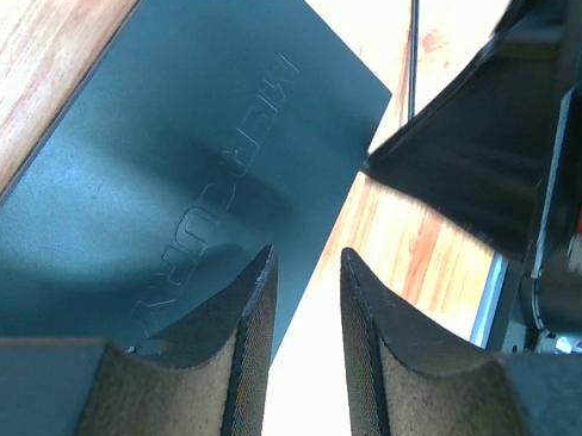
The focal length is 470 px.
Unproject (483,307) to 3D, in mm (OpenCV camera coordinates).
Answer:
(120, 56, 287)

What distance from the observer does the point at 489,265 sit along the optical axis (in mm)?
290

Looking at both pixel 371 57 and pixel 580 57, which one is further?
pixel 371 57

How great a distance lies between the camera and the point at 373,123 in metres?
0.191

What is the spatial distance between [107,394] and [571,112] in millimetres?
118

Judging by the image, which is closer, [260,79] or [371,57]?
[260,79]

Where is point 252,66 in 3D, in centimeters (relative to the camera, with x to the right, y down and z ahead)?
(-1.3, -5.1, 15.6)

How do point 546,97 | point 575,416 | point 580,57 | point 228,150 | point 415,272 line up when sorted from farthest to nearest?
point 415,272 → point 228,150 → point 546,97 → point 580,57 → point 575,416

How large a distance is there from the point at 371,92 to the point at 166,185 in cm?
9.5

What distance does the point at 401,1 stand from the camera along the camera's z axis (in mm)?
232

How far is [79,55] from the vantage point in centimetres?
14.8

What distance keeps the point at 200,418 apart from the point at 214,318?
0.037m

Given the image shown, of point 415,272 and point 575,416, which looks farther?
point 415,272

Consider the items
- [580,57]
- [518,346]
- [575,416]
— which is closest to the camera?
[575,416]

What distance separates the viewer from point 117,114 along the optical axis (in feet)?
0.432

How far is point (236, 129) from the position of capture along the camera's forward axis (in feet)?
0.504

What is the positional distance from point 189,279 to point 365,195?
0.351 ft

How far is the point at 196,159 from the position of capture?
14.6cm

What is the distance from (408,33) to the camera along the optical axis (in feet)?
0.774

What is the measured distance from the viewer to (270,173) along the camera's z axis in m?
0.163

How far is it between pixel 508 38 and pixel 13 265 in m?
0.140

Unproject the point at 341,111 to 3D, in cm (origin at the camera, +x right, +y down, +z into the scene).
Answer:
(2.0, -4.2, 18.0)
